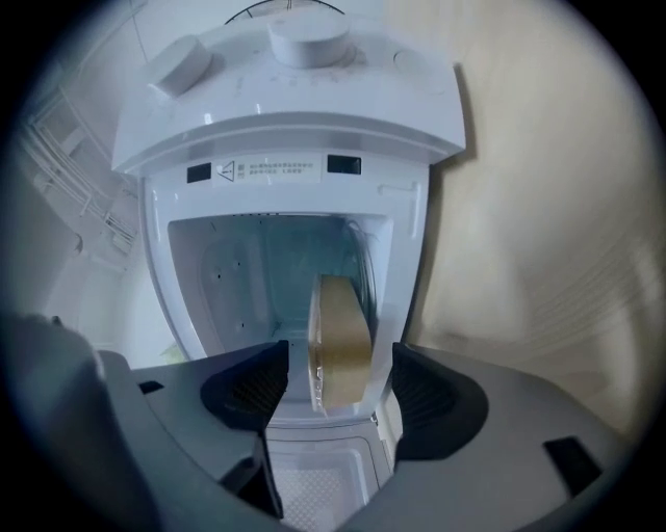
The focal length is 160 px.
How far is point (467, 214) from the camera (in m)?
0.092
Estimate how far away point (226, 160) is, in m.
0.081
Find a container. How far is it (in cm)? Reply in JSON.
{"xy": [340, 342], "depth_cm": 11.2}
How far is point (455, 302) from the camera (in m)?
0.107
